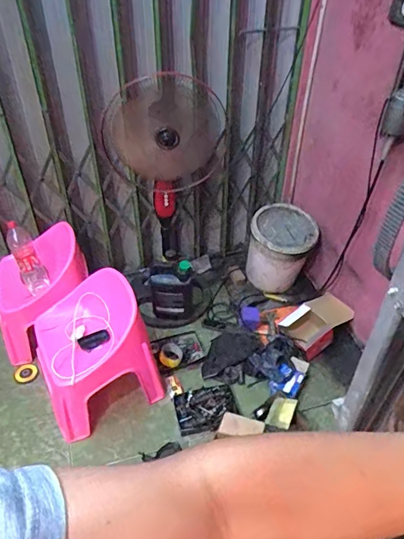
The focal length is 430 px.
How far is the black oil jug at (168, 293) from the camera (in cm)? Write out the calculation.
Opposite edges: (182, 260), (182, 319)
Real span ≈ 25.2 cm
Apparent span = 319 − 260 = 59 px
Depth = focal length × real span / apparent span = 430 × 25.2 / 59 = 183.7 cm
